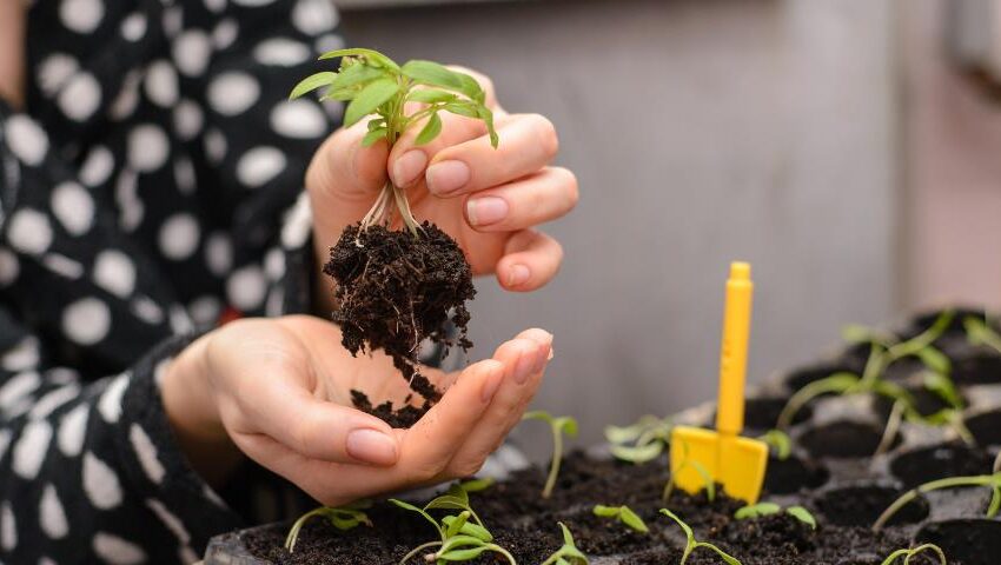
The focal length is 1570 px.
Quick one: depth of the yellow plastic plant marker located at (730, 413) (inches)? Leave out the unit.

22.6

